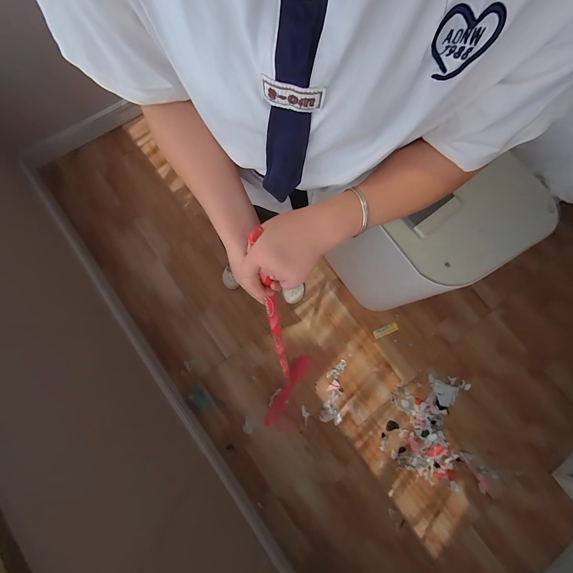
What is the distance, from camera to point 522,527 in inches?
43.22

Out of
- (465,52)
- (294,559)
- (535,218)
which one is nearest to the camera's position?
(465,52)

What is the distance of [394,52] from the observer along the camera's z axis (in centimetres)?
18.2

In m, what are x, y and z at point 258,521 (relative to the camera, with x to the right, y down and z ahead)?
(-0.116, 0.976, 1.116)

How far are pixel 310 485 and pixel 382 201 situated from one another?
1.262 meters

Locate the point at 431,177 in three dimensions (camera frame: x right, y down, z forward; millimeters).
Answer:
(166, -125, 308)

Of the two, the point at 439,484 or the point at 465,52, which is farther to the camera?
the point at 439,484

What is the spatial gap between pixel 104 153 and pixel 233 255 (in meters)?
1.451

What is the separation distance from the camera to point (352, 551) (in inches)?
43.27

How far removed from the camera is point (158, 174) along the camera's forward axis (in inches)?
55.84

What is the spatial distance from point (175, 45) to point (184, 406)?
1.198m

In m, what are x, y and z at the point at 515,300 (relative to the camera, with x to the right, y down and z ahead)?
(1.195, 0.074, 1.401)

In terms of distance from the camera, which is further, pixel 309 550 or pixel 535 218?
pixel 309 550

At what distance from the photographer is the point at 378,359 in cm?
126.3

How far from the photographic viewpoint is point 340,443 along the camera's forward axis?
1.160 m

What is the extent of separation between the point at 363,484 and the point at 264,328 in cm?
78.5

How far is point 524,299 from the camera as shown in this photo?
139.9cm

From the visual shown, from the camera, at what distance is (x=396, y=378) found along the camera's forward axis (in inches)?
48.35

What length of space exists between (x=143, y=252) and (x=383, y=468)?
147.9 centimetres

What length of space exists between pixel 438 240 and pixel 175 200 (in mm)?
1231

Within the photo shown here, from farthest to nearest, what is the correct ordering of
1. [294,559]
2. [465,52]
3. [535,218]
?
[294,559]
[535,218]
[465,52]

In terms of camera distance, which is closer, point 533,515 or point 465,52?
point 465,52

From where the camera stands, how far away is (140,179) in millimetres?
1402
